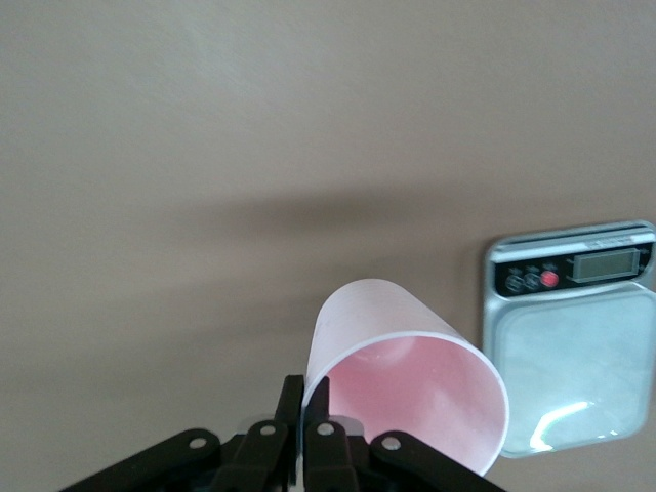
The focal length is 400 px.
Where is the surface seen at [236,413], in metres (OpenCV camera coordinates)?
(-0.079, 0.136, 0.330)

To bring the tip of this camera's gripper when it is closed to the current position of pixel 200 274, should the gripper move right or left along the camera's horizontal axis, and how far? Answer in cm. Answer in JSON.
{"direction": "left", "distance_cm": 8.6}

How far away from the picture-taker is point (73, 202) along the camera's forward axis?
265mm

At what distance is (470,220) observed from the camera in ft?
1.009

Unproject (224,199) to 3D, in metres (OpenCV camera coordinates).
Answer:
(-0.074, -0.036, 0.278)

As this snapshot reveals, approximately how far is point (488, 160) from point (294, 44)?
160 millimetres

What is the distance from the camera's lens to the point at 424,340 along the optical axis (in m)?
0.201

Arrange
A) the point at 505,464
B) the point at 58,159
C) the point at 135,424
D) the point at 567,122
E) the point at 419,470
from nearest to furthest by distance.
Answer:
1. the point at 419,470
2. the point at 58,159
3. the point at 567,122
4. the point at 135,424
5. the point at 505,464

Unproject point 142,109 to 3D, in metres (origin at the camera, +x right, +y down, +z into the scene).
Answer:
(-0.121, -0.091, 0.254)

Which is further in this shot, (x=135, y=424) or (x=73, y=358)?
(x=135, y=424)

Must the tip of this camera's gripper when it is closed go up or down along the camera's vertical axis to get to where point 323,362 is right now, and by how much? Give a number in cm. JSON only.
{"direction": "up", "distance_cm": 2.4}

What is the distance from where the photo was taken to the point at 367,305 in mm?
166

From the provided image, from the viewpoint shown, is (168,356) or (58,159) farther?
(168,356)

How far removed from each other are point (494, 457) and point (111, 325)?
0.889ft

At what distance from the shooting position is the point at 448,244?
31.1 cm

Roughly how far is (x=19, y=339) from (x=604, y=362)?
458mm

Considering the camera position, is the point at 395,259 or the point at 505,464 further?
the point at 505,464

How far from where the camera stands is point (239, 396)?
1.069 feet

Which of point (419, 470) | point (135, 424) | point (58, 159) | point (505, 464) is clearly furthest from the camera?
point (505, 464)

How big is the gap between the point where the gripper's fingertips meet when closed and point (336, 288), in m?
0.149

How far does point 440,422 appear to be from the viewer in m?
0.165

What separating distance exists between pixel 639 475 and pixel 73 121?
0.606m

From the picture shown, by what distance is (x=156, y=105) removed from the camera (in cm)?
25.4

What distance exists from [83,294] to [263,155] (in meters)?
0.165

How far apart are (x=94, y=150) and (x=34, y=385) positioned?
18.8 centimetres

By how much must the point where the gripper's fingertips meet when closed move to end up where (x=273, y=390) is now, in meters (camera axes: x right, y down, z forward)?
(-0.038, 0.053, 0.164)

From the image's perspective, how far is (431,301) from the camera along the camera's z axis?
0.324 meters
